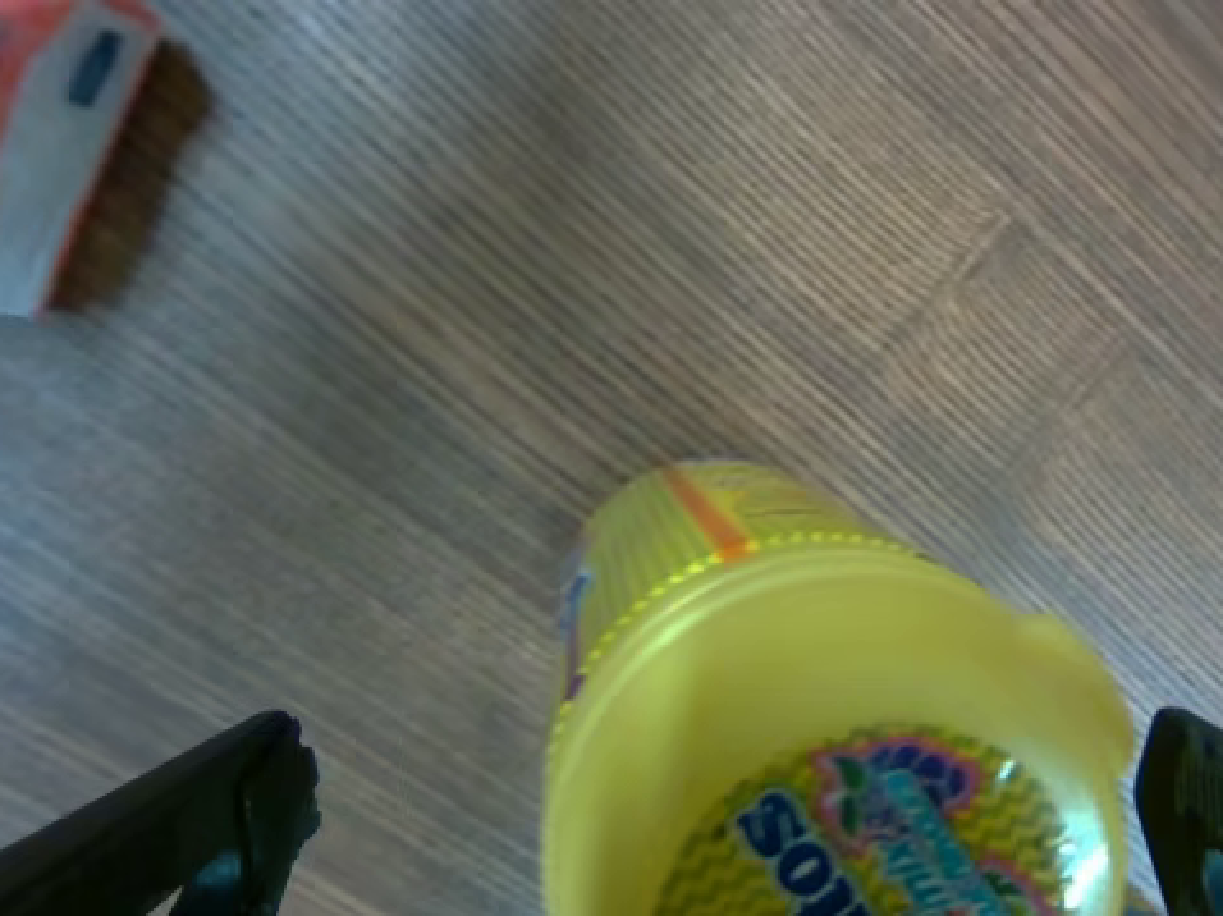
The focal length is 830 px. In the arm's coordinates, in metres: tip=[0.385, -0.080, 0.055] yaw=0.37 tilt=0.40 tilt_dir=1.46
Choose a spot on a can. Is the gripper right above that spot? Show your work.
Can: at (840, 743)
Where the gripper would land: (718, 756)
Offset right in the image ≈ 0.004 m
Offset up in the image ≈ 0.014 m
Image right, in the arm's axes = (cos(yaw), sin(yaw)) = (cos(0.37), sin(0.37)) = (0.932, 0.362)
Image up, in the arm's axes = (-sin(yaw), cos(yaw)) = (-0.362, 0.932)
Move = offset right * image right + offset up * image up = 0.004 * (0.932, 0.362) + 0.014 * (-0.362, 0.932) = (-0.001, 0.014) m
New position = tip + move = (0.385, -0.080) + (-0.001, 0.014) = (0.384, -0.066) m
Length of the move = sqrt((-0.001)^2 + 0.014^2) = 0.014 m
Lined up (within 0.02 m)? 0.014 < 0.02, so yes
